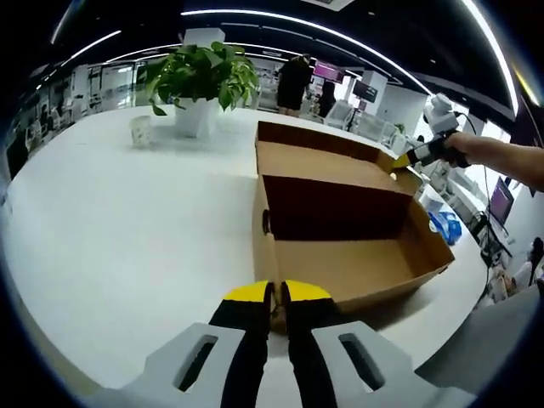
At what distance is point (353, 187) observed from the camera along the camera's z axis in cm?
23.8

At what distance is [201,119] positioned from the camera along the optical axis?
45.3 centimetres

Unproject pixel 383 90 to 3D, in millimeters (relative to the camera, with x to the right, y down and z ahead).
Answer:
(3821, -4057, 4764)

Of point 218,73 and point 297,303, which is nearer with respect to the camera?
point 297,303

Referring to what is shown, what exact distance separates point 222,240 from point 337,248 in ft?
0.546

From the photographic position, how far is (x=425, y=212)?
0.784ft

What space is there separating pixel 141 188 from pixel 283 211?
0.896 feet

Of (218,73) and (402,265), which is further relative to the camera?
(218,73)

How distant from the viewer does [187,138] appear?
0.472 meters

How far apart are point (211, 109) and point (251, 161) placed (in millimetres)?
212

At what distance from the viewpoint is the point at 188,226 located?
23.7 centimetres

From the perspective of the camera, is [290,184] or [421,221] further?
[421,221]

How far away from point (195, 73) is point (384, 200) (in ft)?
1.618

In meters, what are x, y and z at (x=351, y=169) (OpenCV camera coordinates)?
(0.126, -0.056, 0.289)

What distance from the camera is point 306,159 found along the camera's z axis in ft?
0.920

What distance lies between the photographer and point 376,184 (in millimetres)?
275

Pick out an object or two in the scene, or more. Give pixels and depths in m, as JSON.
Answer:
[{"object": "shoe box", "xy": [357, 263], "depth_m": 0.235}, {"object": "small cup", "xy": [140, 132], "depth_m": 0.356}, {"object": "potted plant", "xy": [201, 81], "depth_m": 0.341}]

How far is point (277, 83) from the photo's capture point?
98.57 inches
